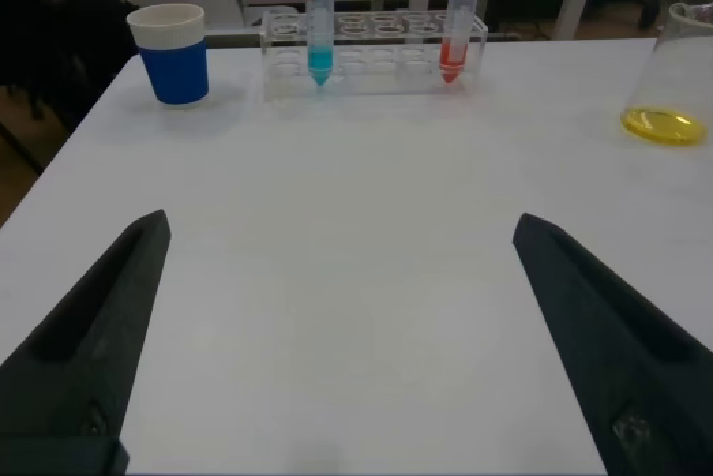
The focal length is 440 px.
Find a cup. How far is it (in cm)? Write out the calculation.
Position in the image: (168, 26)
Edge pixels: (141, 58), (204, 54)
Apparent size = √((204 - 141)² + (58 - 54)²) = 63 px
Physical size ≈ 6.3 cm
Distance = focal length · physical size / apparent size = 440 · 6.3 / 63 = 44.0 cm
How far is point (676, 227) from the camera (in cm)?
33.1
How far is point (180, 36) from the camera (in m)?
0.43
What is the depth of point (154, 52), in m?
0.44
